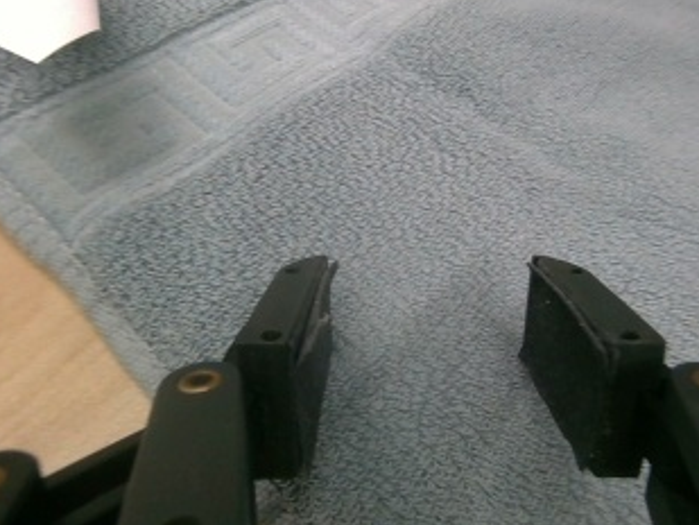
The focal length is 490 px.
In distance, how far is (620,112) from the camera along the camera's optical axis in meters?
0.16

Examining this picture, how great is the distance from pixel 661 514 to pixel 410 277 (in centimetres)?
6.2

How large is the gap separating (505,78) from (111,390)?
0.485 feet

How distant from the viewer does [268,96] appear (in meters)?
0.14

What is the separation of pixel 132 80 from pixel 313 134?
0.172 feet

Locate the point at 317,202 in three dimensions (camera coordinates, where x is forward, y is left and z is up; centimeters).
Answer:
(12.0, 0.7, 1.5)

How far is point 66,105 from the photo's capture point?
5.15 inches

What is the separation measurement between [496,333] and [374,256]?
32 millimetres

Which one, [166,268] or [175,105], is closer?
[166,268]

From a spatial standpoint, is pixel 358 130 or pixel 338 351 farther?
pixel 358 130

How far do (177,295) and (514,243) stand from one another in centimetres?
7.8

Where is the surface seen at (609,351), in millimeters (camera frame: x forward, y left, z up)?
(66, -37, -13)

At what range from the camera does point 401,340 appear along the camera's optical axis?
3.90 inches

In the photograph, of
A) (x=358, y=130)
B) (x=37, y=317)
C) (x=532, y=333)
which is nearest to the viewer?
(x=532, y=333)

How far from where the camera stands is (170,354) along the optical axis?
0.10 metres

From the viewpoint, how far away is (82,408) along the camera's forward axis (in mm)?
106

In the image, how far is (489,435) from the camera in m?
0.09

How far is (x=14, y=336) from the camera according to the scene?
0.11 metres

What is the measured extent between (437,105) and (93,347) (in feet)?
0.38

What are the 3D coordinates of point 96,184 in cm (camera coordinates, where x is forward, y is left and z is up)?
(11.4, 5.6, 1.7)

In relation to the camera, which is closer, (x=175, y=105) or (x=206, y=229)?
(x=206, y=229)

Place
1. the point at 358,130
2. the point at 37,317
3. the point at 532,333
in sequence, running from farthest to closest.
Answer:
the point at 358,130, the point at 37,317, the point at 532,333

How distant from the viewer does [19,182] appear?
0.391ft
